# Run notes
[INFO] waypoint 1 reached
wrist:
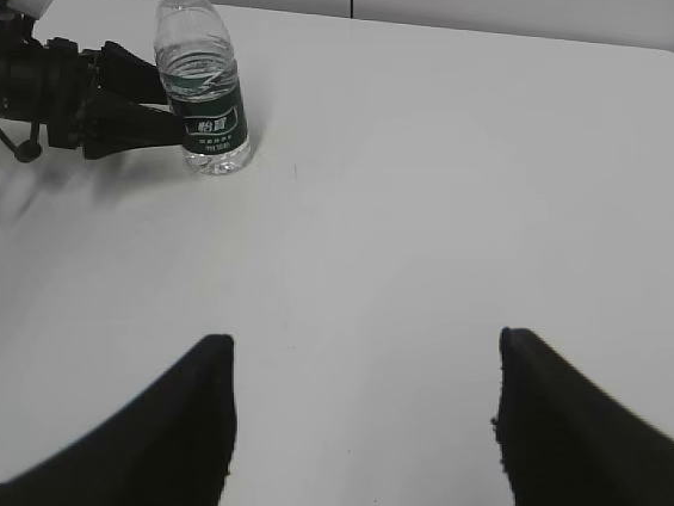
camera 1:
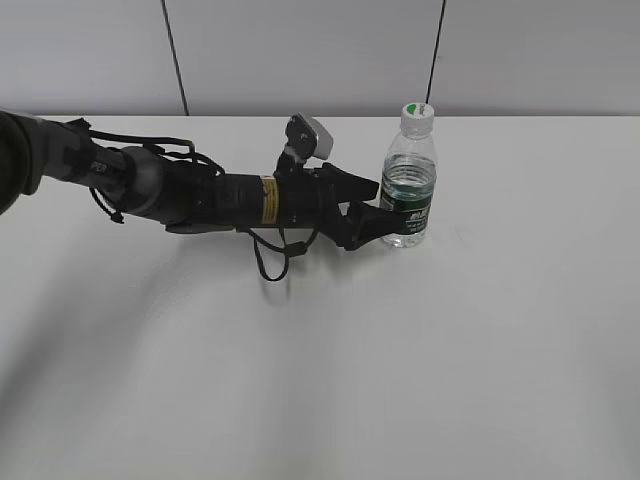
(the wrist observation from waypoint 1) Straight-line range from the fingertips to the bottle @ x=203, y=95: 14.4 inches.
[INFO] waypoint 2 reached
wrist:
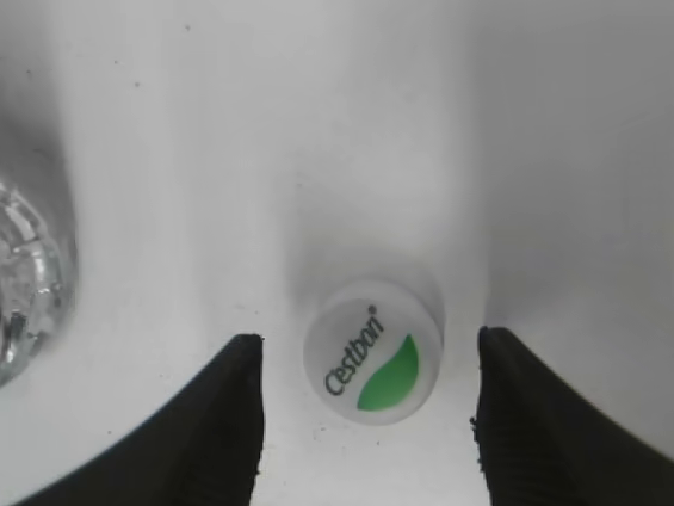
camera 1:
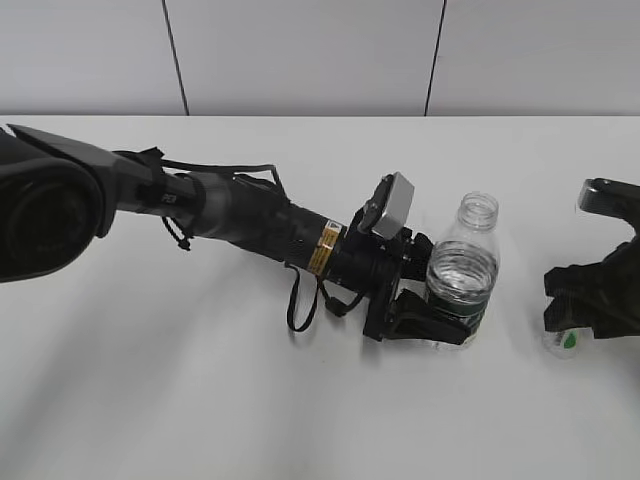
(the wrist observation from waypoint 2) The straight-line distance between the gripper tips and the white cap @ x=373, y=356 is 0.3 inches.
